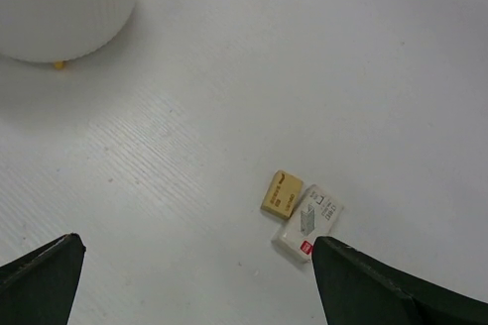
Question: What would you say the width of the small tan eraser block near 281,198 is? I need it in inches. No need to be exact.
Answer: 1

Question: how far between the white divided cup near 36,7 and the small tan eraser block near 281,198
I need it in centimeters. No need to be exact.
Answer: 21

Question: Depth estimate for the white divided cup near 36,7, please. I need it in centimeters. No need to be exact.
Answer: 23

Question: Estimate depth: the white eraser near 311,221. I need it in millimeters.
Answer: 292

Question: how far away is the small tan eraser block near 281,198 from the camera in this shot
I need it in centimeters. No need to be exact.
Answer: 30

